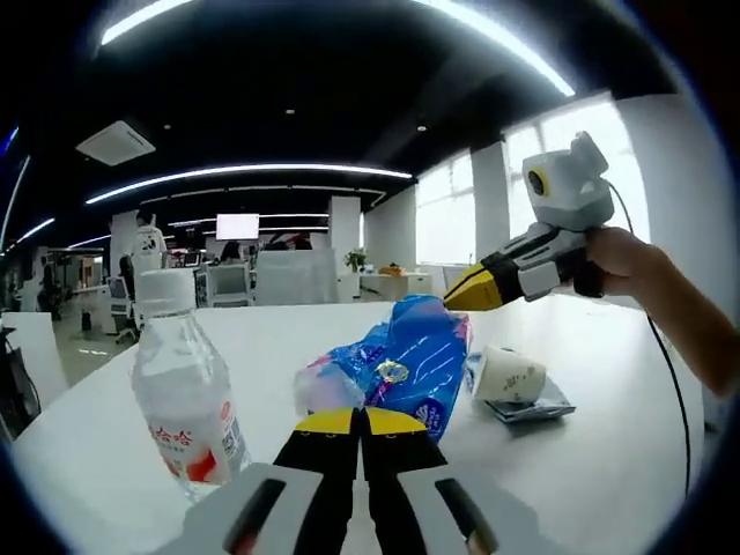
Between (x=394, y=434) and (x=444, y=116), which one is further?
(x=444, y=116)

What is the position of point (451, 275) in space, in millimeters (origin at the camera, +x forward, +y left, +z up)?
(1491, -557, 120)

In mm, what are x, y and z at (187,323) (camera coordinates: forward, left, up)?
(96, 85, -14)

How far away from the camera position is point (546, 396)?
0.242 metres

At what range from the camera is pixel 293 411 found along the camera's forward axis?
27.3 cm

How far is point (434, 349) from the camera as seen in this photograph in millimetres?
152

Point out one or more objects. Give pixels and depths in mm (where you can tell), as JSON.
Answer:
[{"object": "tipped paper cup", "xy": [508, 376], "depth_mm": 231}, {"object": "blue packet", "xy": [404, 364], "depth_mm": 139}, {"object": "water bottle", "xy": [182, 393]}]

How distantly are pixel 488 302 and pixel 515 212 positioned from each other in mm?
3021

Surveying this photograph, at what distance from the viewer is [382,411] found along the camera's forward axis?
0.339ft

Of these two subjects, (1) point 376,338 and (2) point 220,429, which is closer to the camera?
(2) point 220,429

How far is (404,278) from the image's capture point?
11.487ft

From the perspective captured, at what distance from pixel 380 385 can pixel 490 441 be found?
0.605 ft

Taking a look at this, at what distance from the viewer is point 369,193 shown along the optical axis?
6097 mm

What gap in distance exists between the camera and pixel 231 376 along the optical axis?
34.6 cm

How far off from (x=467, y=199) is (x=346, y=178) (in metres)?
2.932

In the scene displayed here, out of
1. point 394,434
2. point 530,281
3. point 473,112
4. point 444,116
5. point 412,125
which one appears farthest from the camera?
point 412,125

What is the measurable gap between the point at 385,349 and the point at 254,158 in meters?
4.547

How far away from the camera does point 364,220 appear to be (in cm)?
685.1
